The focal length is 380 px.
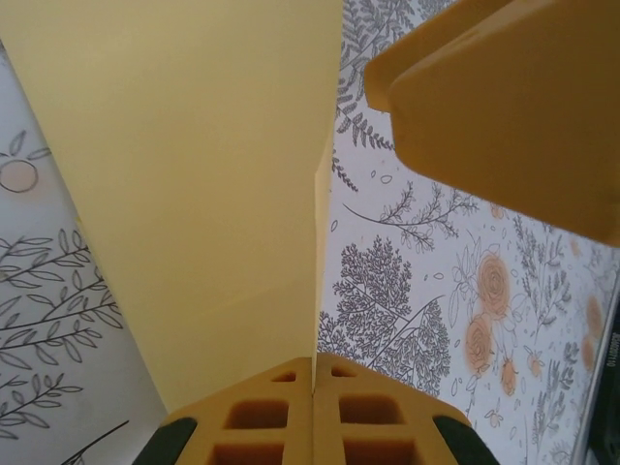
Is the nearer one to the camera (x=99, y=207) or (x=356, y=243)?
(x=99, y=207)

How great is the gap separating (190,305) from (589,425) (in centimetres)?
34.1

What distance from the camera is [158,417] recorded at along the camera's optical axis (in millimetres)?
106

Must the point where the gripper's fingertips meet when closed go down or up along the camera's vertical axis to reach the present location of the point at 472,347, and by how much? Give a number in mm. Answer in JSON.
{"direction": "down", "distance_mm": 28}

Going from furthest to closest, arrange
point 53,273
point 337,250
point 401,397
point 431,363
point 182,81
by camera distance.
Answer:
point 431,363
point 337,250
point 182,81
point 53,273
point 401,397

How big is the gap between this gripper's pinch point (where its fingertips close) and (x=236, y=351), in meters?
0.036

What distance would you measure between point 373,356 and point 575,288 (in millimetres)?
256

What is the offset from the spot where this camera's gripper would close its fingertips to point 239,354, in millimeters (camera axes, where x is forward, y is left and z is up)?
(27, 23, -4)

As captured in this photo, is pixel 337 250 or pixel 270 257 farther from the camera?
pixel 337 250

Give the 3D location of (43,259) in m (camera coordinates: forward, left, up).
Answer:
(0.095, 0.066, -0.007)

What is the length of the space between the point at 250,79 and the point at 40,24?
0.063m

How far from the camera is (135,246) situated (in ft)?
0.354

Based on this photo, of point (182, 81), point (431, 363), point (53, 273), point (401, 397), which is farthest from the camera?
point (431, 363)

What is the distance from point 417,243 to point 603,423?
0.824ft

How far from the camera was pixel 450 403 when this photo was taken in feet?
0.623

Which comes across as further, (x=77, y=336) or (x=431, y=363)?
(x=431, y=363)

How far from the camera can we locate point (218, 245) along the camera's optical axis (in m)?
0.122

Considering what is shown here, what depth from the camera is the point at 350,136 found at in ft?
0.568

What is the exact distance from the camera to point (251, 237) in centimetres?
12.9

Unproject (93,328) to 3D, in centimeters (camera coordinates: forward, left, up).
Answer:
(10.0, 5.6, -2.5)

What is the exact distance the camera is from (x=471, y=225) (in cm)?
22.8

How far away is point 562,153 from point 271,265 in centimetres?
9.7

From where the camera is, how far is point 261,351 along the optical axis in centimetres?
12.4

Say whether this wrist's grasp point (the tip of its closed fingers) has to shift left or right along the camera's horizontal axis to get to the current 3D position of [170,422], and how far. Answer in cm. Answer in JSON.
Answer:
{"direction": "left", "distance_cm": 2.4}

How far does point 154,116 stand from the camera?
11.5cm

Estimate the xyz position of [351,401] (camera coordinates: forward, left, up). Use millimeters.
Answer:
(71, -8, -32)

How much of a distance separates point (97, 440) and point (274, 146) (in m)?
0.104
